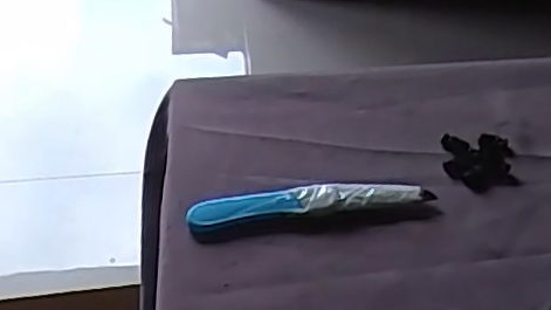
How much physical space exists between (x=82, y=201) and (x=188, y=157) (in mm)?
833

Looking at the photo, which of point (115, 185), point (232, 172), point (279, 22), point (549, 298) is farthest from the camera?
point (279, 22)

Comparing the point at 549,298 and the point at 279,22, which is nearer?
the point at 549,298

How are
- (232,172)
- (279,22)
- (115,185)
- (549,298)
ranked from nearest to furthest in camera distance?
(549,298), (232,172), (115,185), (279,22)

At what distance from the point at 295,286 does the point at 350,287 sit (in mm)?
34

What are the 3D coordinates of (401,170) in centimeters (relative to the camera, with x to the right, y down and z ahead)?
(9.1, 1.1, 51.5)

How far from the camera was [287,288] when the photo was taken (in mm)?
447

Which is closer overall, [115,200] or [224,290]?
[224,290]

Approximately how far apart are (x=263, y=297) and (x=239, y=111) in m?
0.18

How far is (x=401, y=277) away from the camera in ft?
1.47

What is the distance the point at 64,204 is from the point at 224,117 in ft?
2.74

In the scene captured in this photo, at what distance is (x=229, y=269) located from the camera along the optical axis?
456 mm

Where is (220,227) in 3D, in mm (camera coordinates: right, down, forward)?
(-36, 48, 478)

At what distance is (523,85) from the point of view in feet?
1.90

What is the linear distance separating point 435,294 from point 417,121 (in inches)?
6.48

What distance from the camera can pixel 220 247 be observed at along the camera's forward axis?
471 mm

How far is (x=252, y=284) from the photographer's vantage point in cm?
44.9

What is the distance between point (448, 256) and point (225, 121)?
0.683ft

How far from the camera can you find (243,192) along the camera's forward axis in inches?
19.50

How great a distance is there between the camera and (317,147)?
53.9 cm

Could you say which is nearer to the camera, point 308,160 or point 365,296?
point 365,296

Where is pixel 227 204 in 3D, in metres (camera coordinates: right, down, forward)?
(-0.032, 0.033, 0.484)

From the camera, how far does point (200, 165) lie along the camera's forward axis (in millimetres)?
525
